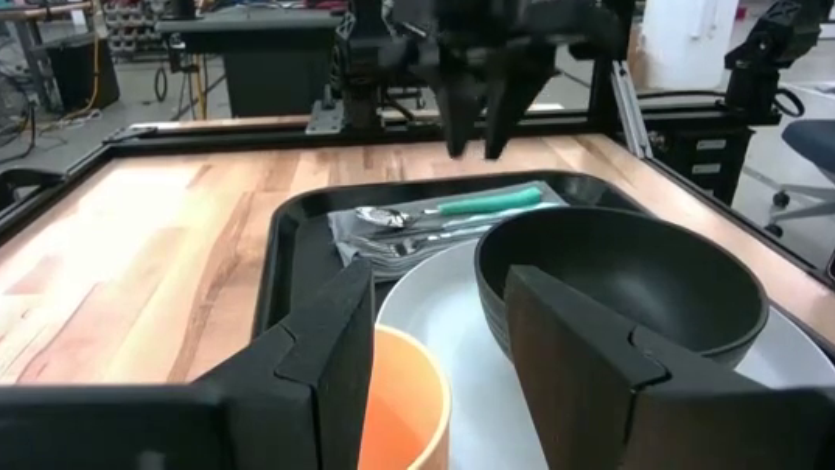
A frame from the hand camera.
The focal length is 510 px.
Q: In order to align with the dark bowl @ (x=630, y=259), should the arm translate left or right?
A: right
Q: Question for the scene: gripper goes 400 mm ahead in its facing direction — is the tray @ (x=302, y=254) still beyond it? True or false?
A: false
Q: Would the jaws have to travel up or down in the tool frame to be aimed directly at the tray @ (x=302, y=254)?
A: down
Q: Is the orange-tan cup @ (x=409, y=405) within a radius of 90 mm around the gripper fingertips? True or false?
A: false
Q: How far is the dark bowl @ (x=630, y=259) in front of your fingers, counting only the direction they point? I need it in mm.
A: 210
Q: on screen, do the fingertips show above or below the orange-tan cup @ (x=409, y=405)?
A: above
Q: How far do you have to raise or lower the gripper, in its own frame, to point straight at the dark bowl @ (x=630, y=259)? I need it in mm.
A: 102 down
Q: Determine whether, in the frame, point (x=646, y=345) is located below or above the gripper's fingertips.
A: below
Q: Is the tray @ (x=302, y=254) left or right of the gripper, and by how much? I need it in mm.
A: 98 to the left
